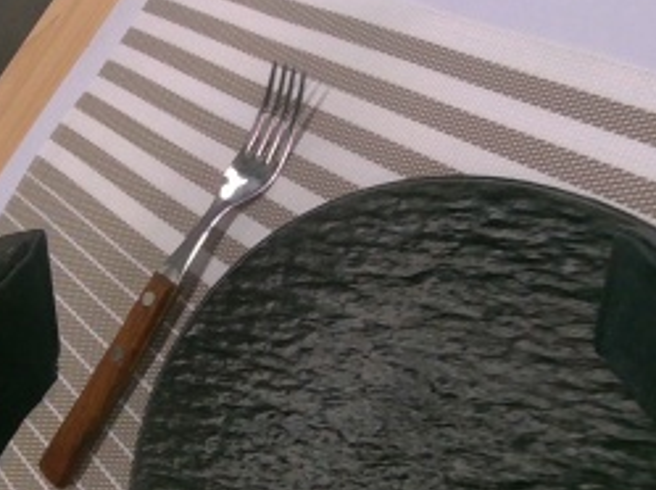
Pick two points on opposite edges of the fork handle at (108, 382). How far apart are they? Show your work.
True span ≈ 9.8 cm
Endpoints: (50, 479), (170, 280)
Apparent span = √((170 − 50)² + (479 − 280)²) = 232 px
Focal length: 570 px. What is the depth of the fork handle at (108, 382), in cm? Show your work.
Depth = focal length × true span / apparent span = 570 × 9.8 / 232 = 24.1 cm
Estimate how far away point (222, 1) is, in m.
0.302
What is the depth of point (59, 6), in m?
0.397
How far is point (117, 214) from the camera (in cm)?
28.4
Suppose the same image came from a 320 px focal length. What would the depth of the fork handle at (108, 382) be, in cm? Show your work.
Depth = focal length × true span / apparent span = 320 × 9.8 / 232 = 13.5 cm
